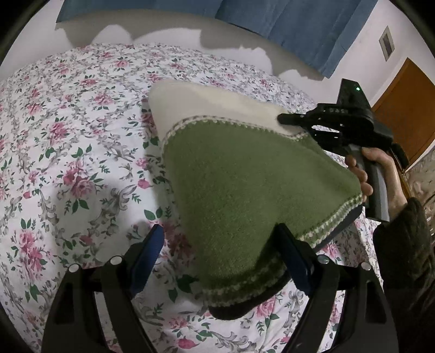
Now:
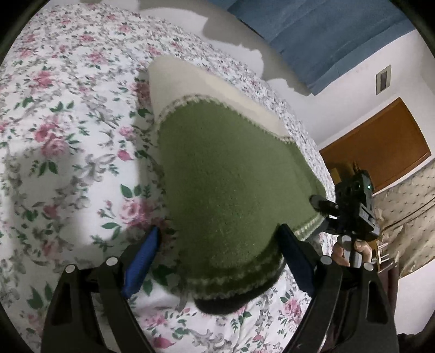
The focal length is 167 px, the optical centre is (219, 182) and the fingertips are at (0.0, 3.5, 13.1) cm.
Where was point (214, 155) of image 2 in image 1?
[215, 171]
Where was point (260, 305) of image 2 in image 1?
[290, 307]
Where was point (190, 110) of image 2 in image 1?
[190, 132]
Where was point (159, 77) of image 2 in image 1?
[158, 105]
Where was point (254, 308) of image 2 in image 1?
[282, 309]
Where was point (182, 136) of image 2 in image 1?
[184, 158]
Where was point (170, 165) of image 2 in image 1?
[177, 186]
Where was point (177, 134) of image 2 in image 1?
[179, 156]
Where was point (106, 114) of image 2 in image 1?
[122, 150]
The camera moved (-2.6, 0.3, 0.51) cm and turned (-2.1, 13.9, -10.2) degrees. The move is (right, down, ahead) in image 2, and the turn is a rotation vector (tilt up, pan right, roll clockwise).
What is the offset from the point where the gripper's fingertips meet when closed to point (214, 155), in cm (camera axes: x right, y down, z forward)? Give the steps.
Match in image 1: (215, 171)
Lens distortion: small
With the camera's turn undone = (215, 171) rotated by (2.1, -13.9, 10.2) degrees = (176, 160)
Shift in x = 176 − 214 = -38 px
Pixels from centre = 176 − 219 = -43 px
Depth = (focal length × move right − pixels from centre × move ahead) ÷ shift = (167 × (-2.6) − (-43) × 0.51) ÷ (-38) = (-434.2 − (-21.93)) ÷ (-38) = -412.27 ÷ (-38) = 10.8 cm
Right of the camera = (x − centre x) × depth ÷ focal length = (214 − 219) × 10.8 ÷ 167 = -0.3 cm
Down from the camera = (y − centre y) × depth ÷ focal length = (155 − 182) × 10.8 ÷ 167 = -1.7 cm
From the fingertips = (right, down, depth) − fingertips = (-0.3, -1.7, 10.8) − (0.0, 3.5, 13.1) = (-0.3, -5.2, -2.3) cm
Would the fingertips close on that exact spot? no
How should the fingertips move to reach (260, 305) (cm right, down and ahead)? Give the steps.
Match in image 1: (290, 307)
Lens distortion: too large to triangulate
Depth ≈ 13.2 cm
Right of the camera ≈ 4.2 cm
Down from the camera ≈ 12.5 cm
From the fingertips = (right, down, depth) − fingertips = (4.2, 12.5, 13.2) − (0.0, 3.5, 13.1) = (4.2, 9.0, 0.1) cm
Would the fingertips close on that exact spot? no
